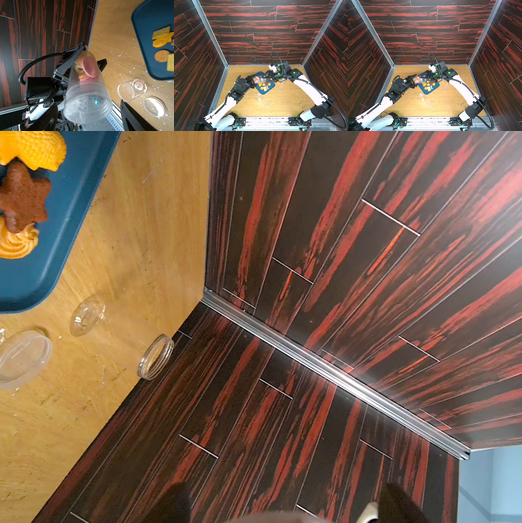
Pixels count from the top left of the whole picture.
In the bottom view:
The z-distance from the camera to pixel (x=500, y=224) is 16in.
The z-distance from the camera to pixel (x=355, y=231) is 21in.
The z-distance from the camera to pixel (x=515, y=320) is 19in.
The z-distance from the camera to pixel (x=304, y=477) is 30in.
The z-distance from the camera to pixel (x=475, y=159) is 14in.
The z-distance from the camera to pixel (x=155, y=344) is 17in.
